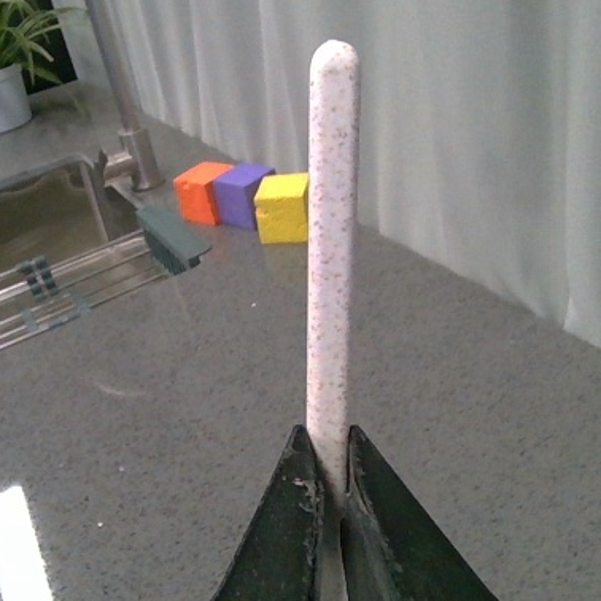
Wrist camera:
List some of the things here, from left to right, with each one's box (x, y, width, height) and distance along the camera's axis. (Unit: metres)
- orange block: [173, 162, 59, 64], 0.809 m
- purple block: [213, 164, 62, 65], 0.770 m
- yellow block: [254, 173, 54, 72], 0.721 m

